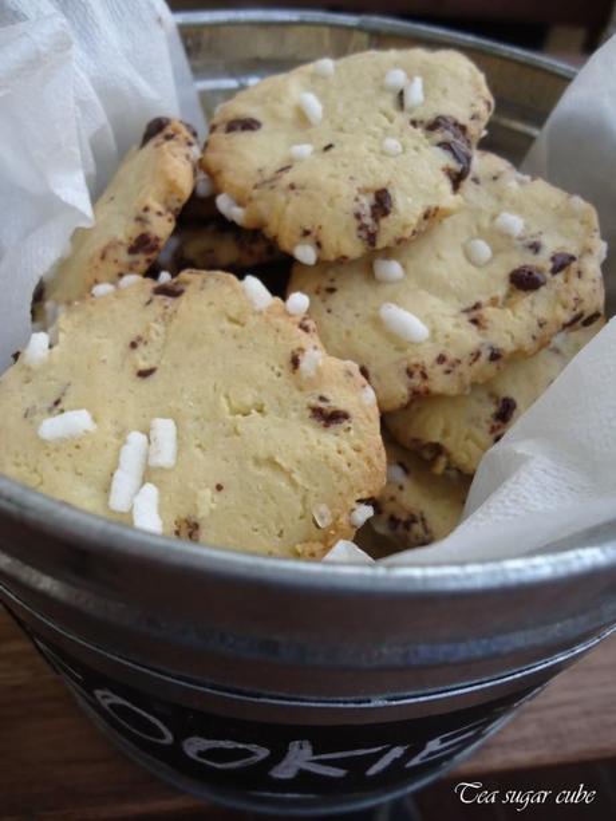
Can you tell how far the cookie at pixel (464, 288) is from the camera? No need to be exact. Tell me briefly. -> 28 cm from the camera.
